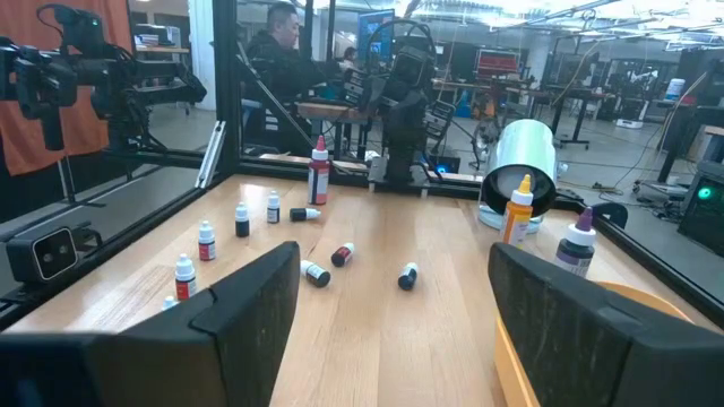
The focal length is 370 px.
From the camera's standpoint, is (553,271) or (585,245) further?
(585,245)

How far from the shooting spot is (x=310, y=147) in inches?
29.87

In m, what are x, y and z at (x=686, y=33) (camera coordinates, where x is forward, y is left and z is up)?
(3.634, -3.257, 1.687)

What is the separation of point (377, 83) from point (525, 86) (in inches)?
162.01

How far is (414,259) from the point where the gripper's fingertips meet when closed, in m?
0.397

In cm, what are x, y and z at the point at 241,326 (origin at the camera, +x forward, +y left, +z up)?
(6.7, 2.2, -2.3)

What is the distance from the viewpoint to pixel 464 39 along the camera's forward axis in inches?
147.33

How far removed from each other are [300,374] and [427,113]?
0.433 meters

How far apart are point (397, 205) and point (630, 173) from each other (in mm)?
4310

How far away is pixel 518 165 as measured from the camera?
1.774 ft

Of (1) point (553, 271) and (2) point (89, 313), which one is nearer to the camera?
(1) point (553, 271)

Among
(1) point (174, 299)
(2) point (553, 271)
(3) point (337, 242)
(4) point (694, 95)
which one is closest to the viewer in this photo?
(2) point (553, 271)

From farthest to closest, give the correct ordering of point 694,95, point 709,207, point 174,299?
point 694,95, point 709,207, point 174,299

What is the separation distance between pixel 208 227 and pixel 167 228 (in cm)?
11.9

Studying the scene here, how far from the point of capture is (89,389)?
35mm

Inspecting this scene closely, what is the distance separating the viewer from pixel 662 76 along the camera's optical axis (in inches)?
148.47

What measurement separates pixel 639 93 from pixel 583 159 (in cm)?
86.9

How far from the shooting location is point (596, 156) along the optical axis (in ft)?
13.684

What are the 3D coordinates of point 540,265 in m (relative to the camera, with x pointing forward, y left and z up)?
(0.088, -0.043, -0.015)

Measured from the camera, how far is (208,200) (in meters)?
0.633

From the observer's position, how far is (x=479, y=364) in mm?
327

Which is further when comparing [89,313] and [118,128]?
[118,128]

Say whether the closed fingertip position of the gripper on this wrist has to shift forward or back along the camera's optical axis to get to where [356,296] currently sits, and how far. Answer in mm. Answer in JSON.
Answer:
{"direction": "forward", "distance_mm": 298}

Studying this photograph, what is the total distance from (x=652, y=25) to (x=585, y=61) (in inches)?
25.20

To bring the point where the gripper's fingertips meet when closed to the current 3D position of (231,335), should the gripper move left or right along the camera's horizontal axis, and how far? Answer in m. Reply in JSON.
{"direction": "left", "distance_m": 0.033}

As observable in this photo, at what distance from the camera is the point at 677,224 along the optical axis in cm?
314.5

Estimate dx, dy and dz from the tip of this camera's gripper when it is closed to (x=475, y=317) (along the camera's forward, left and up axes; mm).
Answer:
(282, -113, -105)
